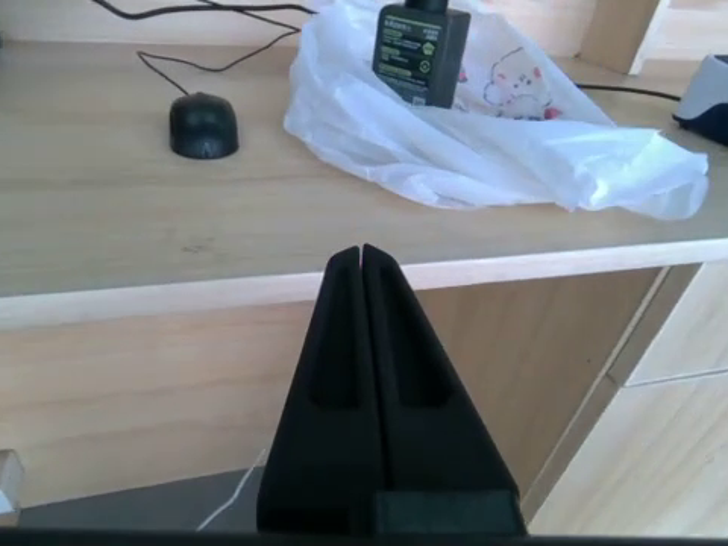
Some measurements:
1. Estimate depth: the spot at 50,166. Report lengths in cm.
32.3 centimeters
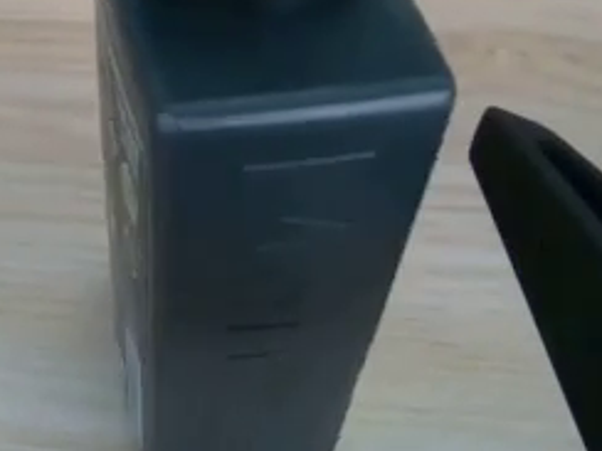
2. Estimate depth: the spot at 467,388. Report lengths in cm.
17.2 centimeters
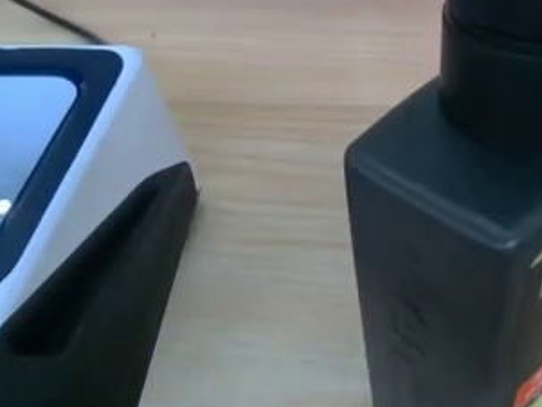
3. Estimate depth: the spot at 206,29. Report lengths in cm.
32.8 centimeters
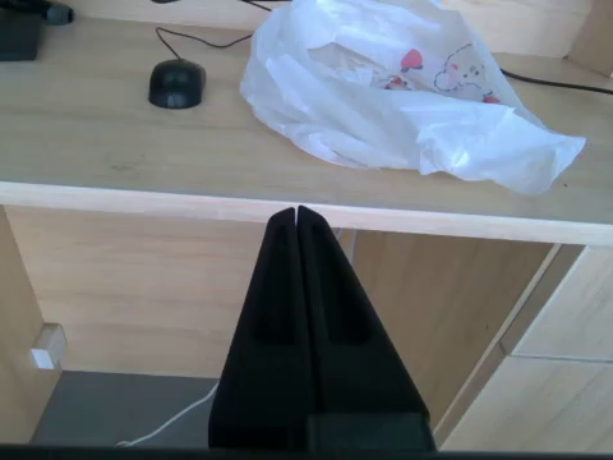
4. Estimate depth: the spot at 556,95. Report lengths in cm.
55.6 centimeters
